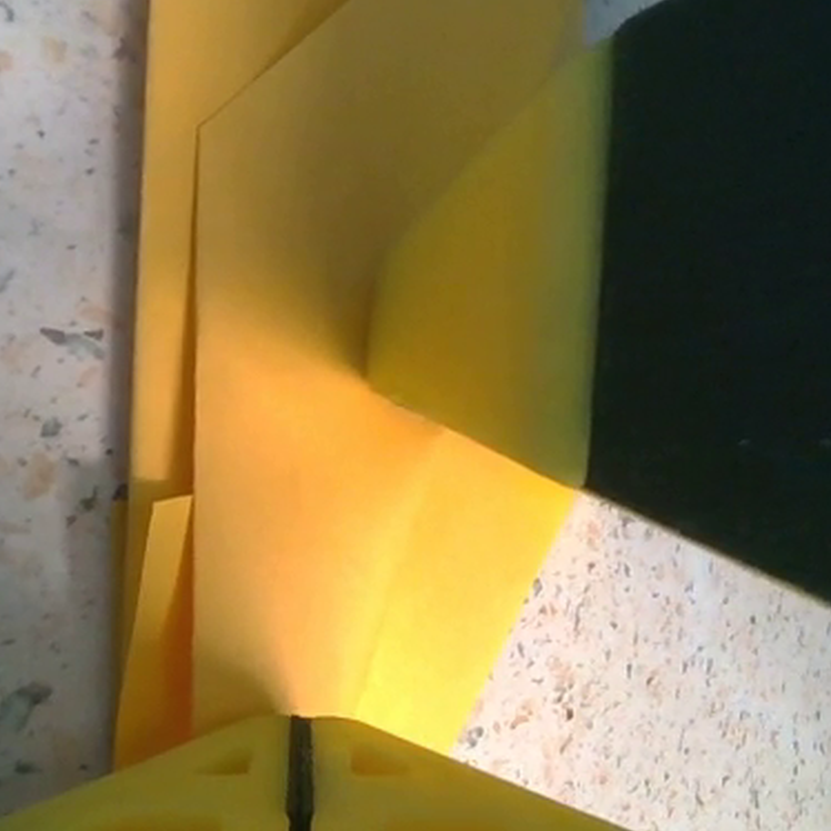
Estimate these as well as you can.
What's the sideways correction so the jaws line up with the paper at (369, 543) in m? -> right 0.009
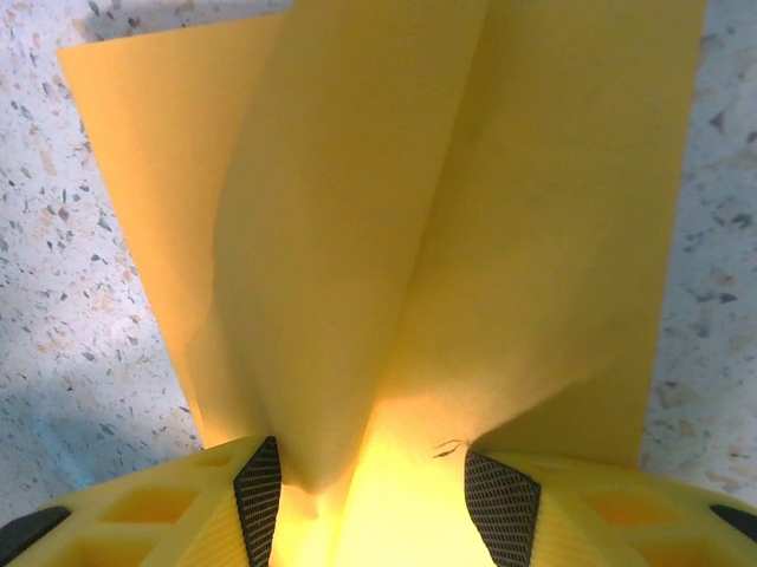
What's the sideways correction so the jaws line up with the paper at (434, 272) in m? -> right 0.007
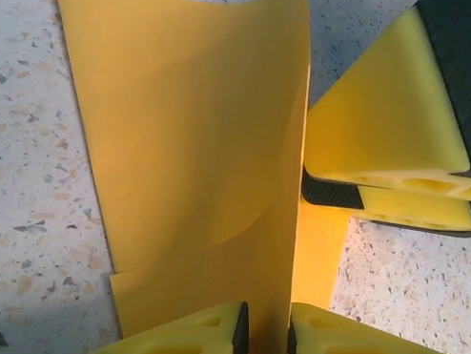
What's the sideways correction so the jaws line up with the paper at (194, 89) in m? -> left 0.026
